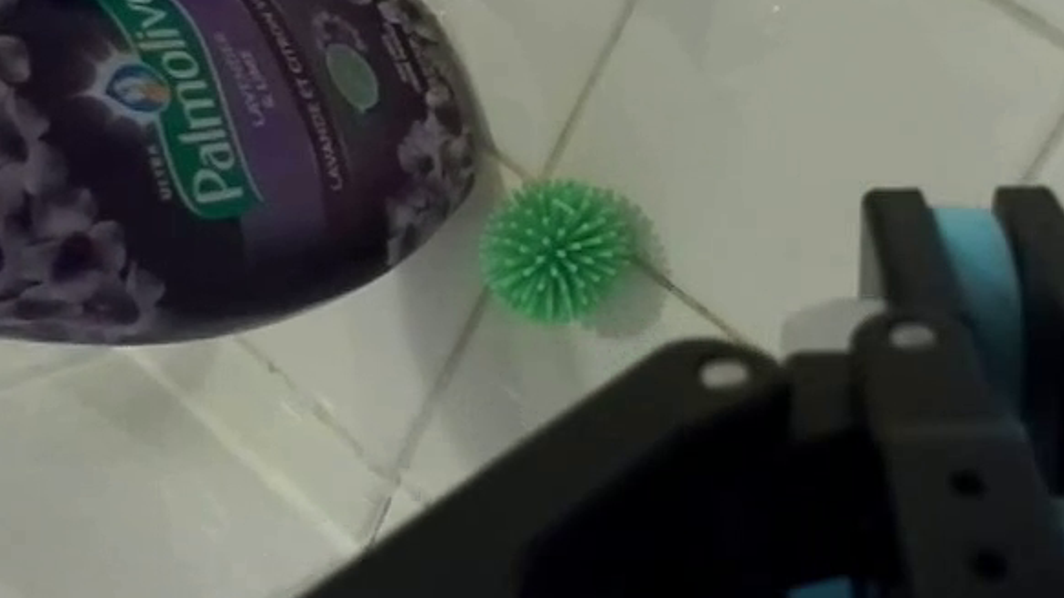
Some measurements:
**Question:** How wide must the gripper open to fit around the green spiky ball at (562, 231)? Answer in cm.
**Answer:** 3.5

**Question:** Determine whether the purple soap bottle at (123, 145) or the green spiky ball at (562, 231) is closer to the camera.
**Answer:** purple soap bottle

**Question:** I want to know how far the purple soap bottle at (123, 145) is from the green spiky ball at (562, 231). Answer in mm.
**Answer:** 107

